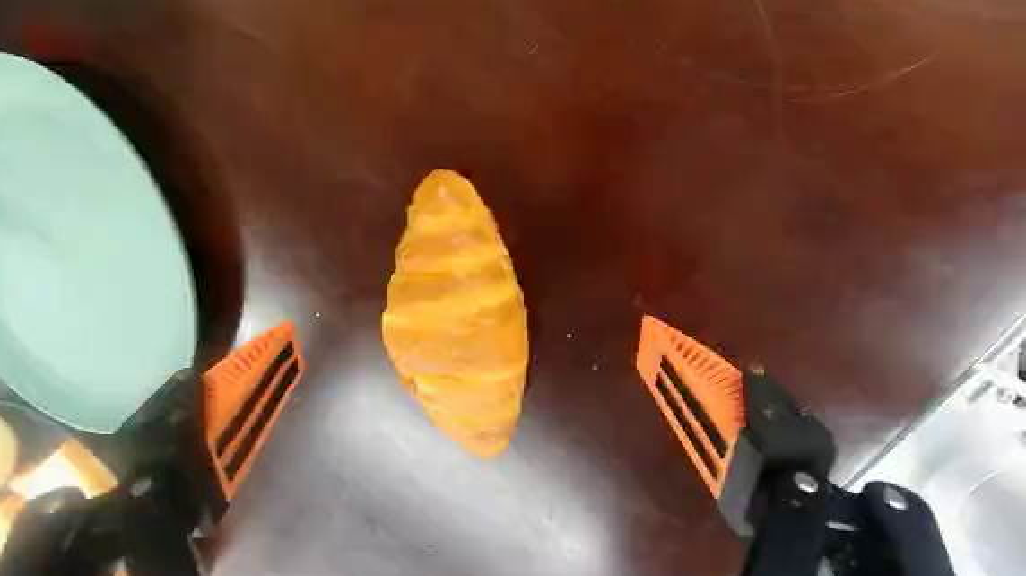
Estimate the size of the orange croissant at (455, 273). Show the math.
Real size ≈ 12.3 cm
Endpoints: (455, 174), (455, 440)
Apparent size = 440 - 174 = 266 px
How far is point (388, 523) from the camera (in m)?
0.273
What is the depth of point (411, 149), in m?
0.201
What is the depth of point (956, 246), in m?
0.157
